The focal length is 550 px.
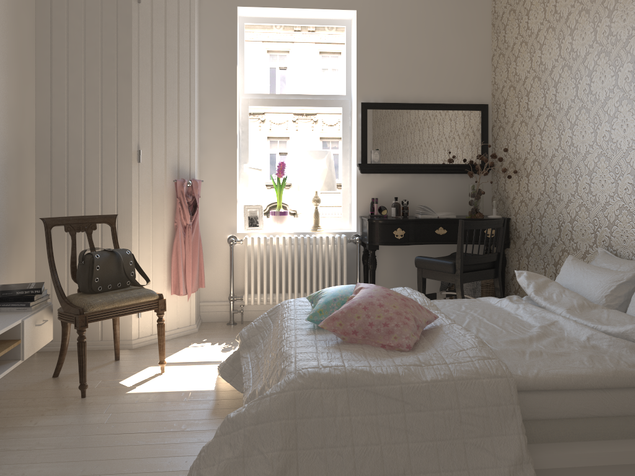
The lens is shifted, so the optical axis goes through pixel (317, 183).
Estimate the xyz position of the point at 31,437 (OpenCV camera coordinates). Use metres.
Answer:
(-1.22, 1.09, 2.34)

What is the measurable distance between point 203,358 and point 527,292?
76.8 inches

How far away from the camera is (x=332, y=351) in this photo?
188 cm

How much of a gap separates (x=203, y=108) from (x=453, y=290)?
2.33 m

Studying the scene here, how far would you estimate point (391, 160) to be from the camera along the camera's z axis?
14.5 feet

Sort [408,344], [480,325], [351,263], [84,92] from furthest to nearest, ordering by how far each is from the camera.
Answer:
[351,263] > [84,92] > [480,325] > [408,344]

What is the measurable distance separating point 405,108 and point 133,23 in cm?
214

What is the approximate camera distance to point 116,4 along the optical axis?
11.8ft

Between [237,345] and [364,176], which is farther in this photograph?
[364,176]

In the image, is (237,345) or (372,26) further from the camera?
(372,26)

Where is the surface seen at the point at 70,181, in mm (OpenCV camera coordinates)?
(-1607, -7, 3558)

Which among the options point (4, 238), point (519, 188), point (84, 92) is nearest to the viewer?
point (4, 238)

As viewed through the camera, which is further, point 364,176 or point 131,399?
point 364,176

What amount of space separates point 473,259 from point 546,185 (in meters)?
0.72

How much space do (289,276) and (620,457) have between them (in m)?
2.78

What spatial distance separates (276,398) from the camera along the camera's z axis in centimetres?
162

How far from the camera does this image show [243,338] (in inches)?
105

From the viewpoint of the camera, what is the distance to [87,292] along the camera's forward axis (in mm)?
2961

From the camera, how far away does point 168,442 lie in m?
2.29

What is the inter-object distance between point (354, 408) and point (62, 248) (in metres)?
2.62

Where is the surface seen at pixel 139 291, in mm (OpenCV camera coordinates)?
(-1000, 612, 3081)

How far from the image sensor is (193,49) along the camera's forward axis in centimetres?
398

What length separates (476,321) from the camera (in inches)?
94.1
